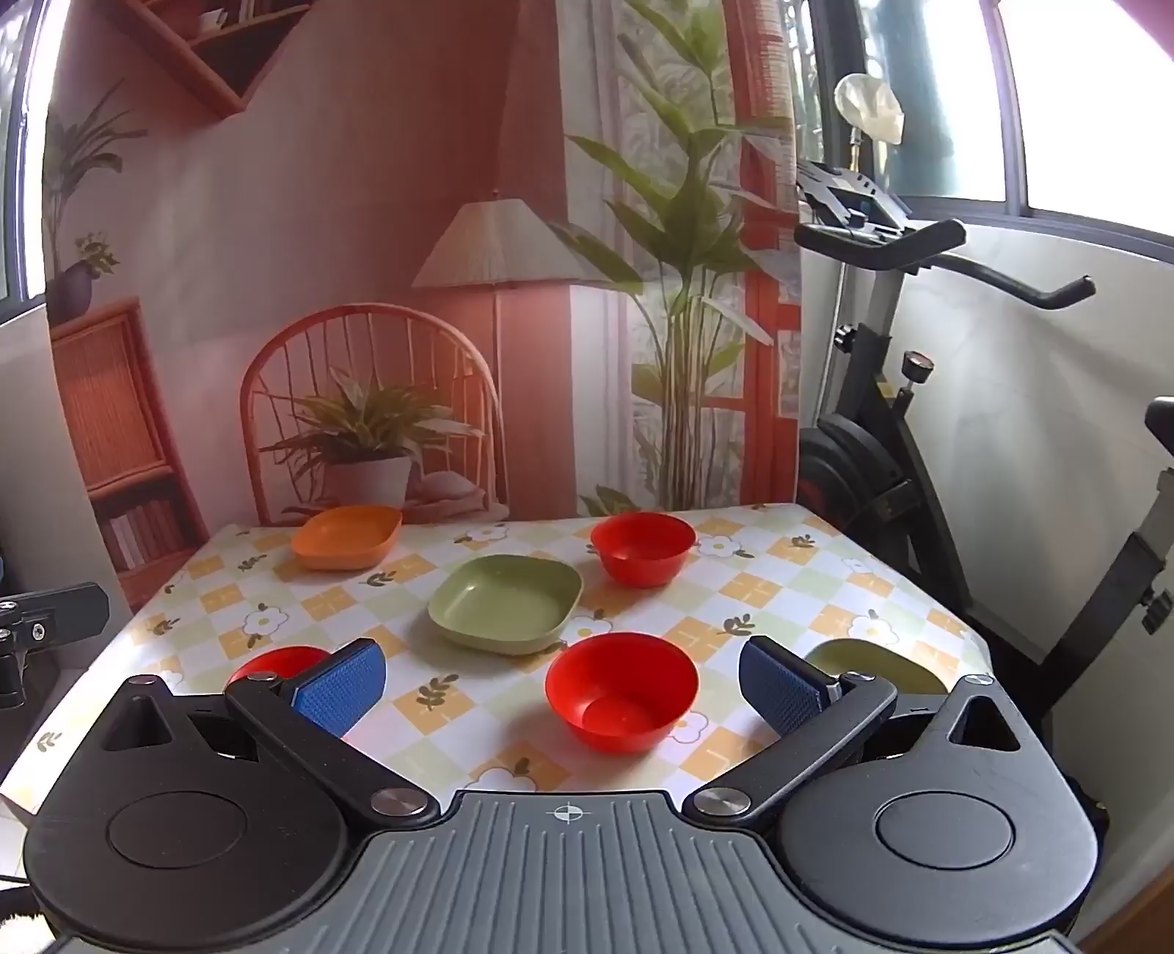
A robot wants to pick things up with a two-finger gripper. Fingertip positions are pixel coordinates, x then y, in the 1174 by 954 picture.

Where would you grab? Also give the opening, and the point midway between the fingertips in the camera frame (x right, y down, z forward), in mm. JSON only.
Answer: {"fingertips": [[555, 760], [597, 727]], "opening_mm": 48, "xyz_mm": [12, 181, 401]}

